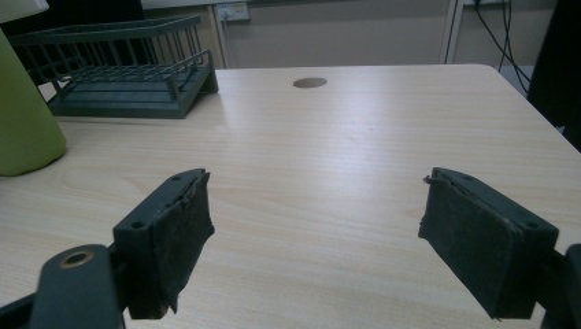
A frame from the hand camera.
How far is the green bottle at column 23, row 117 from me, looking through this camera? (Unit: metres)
Maybe 0.274 metres.
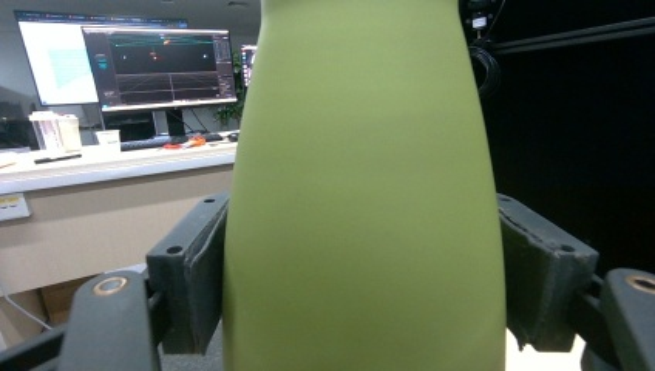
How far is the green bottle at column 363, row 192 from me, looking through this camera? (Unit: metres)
Maybe 0.061 metres.
